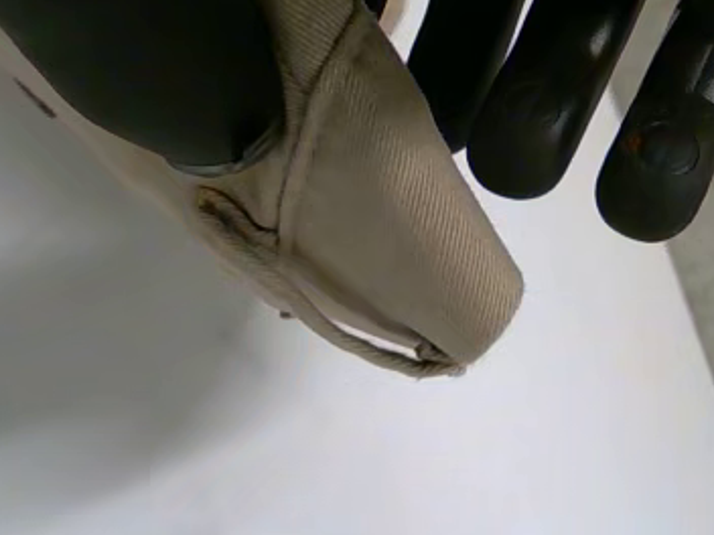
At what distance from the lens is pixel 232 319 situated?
0.362 metres

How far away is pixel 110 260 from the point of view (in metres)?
0.328

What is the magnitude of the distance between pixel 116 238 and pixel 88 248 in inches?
0.52

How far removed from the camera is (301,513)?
35.9cm

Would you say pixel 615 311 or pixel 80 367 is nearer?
pixel 80 367

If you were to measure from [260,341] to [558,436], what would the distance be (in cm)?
23.6

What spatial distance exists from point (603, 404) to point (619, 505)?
0.068 m

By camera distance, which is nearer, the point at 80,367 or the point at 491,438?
the point at 80,367

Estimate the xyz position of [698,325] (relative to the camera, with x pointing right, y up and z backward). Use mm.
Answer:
(316, -53, -726)

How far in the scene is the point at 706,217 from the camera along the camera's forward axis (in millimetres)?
706

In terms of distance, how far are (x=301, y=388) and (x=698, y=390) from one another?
0.456 metres

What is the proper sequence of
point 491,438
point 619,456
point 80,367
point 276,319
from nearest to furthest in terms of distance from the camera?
point 80,367
point 276,319
point 491,438
point 619,456

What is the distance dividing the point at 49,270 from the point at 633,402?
0.444 m

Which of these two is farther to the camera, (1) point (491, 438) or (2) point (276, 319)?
(1) point (491, 438)

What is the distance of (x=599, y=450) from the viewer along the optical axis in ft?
1.778

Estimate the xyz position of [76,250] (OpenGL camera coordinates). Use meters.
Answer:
(-0.109, 0.007, -0.319)

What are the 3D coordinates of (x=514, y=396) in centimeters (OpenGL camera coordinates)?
(9.7, -7.8, -49.0)

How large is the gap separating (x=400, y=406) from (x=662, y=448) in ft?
0.963

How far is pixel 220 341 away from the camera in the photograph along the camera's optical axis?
1.160ft

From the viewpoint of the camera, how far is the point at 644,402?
610 millimetres

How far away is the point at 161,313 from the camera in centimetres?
33.7

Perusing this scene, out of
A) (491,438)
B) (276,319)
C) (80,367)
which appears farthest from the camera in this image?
(491,438)

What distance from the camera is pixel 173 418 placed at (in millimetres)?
328
